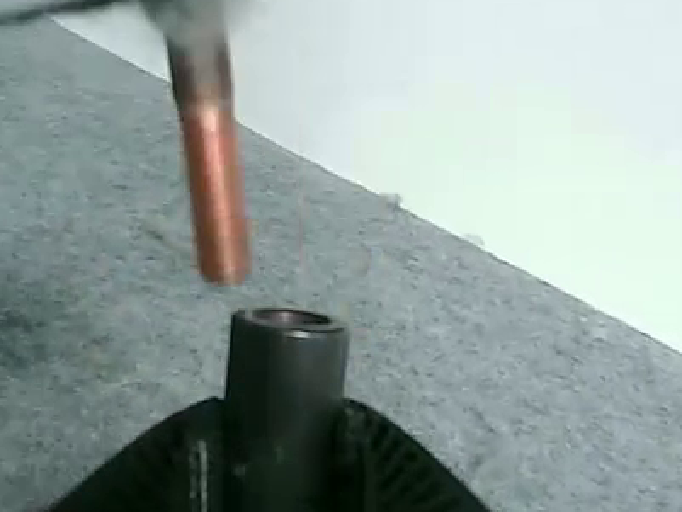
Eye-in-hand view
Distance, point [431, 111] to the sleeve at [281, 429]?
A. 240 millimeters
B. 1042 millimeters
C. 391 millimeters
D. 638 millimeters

C

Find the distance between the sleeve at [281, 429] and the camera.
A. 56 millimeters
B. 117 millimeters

B

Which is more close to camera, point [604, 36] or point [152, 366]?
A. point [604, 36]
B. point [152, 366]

B

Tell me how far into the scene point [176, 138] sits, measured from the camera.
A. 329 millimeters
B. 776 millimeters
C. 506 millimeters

C

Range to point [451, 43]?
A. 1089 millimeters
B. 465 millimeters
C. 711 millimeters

B

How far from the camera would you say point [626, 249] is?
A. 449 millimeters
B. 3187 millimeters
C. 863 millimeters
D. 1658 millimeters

A

